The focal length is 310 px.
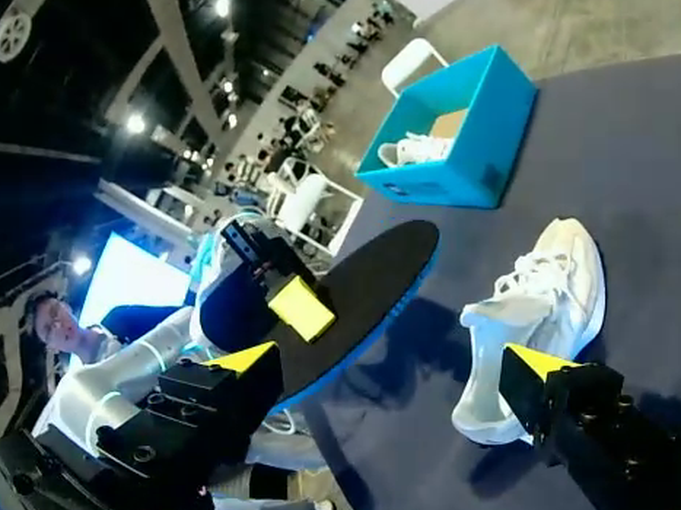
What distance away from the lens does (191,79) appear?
596.5 centimetres

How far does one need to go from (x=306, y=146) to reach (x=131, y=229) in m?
4.313

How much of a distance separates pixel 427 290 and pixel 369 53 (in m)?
7.249

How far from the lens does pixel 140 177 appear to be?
5824mm

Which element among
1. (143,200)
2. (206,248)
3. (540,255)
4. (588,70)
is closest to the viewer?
(540,255)

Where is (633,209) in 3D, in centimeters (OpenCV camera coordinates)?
(36.2, -5.3, 25.0)

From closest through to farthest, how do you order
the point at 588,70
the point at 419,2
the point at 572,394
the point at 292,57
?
the point at 572,394 < the point at 588,70 < the point at 419,2 < the point at 292,57

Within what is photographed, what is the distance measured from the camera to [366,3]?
5319mm

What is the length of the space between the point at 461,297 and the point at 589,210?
0.251 metres

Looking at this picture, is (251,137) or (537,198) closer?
(537,198)

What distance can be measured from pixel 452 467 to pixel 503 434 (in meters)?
0.162

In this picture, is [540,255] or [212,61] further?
[212,61]

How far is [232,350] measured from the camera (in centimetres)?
25.9

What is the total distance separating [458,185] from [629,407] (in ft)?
1.578

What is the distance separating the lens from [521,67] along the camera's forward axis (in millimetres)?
1709

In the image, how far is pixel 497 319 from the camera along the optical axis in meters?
0.227

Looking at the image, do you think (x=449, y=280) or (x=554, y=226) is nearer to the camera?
(x=554, y=226)

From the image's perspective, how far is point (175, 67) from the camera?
5.412m

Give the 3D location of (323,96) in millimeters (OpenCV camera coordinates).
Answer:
(-532, -3747, 6666)

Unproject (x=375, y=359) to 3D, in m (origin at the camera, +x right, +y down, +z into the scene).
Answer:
(0.067, 0.218, 0.612)

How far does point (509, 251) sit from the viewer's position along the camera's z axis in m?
0.424

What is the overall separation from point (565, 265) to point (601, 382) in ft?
0.884

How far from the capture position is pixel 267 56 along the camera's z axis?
6.421 meters
